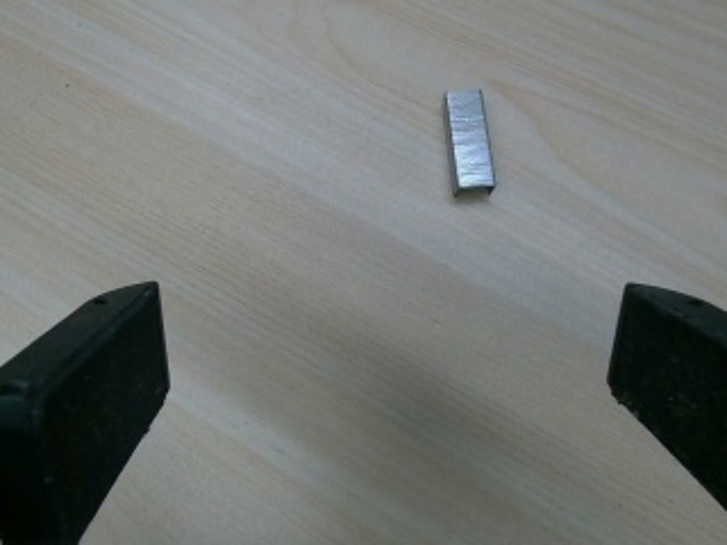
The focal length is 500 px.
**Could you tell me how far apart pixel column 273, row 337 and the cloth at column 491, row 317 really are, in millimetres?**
no cloth in this image

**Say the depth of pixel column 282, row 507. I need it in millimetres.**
144

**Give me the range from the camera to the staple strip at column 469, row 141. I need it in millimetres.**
164

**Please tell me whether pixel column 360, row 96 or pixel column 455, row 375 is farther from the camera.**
pixel column 360, row 96

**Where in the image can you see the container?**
can't see any container

